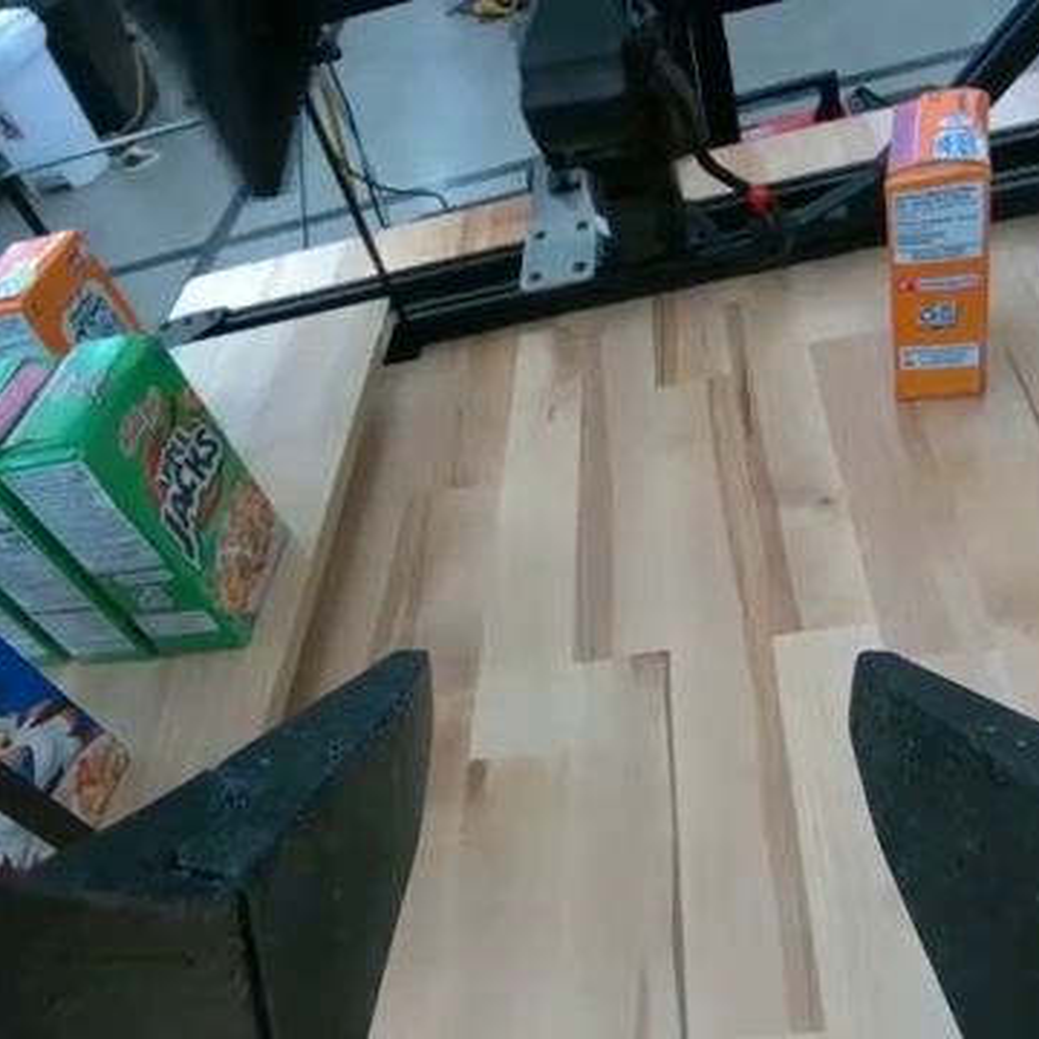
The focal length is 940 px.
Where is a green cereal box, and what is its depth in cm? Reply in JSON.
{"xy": [119, 463], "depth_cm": 35.1}
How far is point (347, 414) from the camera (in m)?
0.520
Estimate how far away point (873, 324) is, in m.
0.522
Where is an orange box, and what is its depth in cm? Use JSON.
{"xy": [939, 171], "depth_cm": 38.7}
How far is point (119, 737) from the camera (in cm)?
39.7
